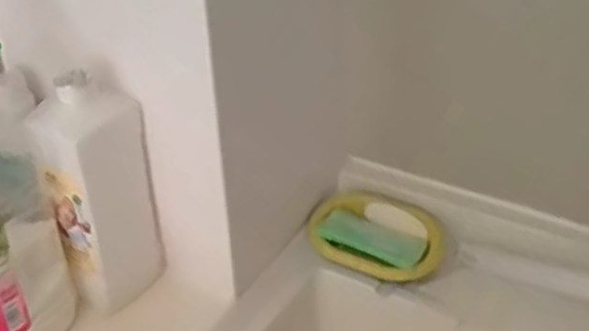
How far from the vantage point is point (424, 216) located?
2.600ft

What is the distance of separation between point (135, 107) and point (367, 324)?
0.305 meters

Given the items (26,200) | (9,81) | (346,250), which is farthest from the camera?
(346,250)

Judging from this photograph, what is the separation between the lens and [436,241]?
77.6 centimetres

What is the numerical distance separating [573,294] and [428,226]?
0.477 feet

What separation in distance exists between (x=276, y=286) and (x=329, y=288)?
0.179 feet

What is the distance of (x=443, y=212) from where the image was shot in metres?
0.789

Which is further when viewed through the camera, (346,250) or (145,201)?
(346,250)

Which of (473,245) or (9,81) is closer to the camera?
(9,81)

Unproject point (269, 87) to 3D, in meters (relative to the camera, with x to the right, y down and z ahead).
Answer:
(-0.022, -0.068, 0.654)

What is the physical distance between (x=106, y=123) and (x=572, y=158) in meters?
0.417

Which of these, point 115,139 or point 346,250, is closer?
point 115,139

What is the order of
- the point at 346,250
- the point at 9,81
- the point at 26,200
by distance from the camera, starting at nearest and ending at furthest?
the point at 26,200 < the point at 9,81 < the point at 346,250

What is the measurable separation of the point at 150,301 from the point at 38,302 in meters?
0.109

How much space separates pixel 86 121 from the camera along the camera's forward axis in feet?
2.022

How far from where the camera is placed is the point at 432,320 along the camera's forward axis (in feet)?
2.413

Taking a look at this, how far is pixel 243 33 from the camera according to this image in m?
0.607

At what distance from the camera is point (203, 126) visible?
626 millimetres

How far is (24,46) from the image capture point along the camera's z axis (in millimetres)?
704

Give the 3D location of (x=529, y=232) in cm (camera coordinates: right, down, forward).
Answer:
(22.0, 6.2, 75.5)

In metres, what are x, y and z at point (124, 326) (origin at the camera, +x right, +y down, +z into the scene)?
(-0.158, 0.149, 0.698)

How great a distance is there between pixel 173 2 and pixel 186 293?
0.281 meters

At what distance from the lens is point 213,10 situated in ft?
1.862
